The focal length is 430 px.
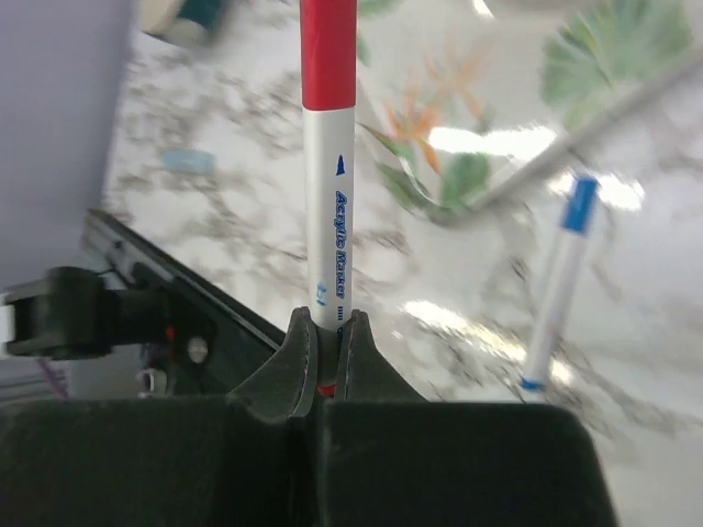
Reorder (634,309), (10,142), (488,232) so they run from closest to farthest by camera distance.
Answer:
(634,309), (488,232), (10,142)

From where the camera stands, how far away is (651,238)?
21.6 centimetres

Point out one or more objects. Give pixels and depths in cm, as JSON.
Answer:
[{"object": "red cap", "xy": [327, 53], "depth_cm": 9.3}, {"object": "loose light-blue cap", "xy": [188, 161], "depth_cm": 49.9}, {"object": "blue cap", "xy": [579, 205], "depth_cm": 23.2}, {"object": "white marker", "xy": [331, 220], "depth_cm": 11.3}]

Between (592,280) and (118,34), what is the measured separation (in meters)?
0.704

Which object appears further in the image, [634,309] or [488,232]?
[488,232]

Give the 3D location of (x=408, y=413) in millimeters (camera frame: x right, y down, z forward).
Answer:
(4, 12, 34)

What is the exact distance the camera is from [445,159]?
0.939ft

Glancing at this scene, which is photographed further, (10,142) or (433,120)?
(10,142)

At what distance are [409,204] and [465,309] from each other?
0.256ft

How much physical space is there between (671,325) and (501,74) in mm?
170

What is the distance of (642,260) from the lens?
0.716 ft

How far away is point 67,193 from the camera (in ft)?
2.140

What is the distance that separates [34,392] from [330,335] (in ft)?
2.564

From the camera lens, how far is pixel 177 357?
1.617 feet

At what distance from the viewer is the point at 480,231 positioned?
27.4 cm

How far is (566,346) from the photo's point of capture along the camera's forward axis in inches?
9.43

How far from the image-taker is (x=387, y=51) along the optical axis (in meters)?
0.318

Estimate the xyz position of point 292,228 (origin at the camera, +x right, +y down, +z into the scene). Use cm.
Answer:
(-5.5, -3.3, 38.4)
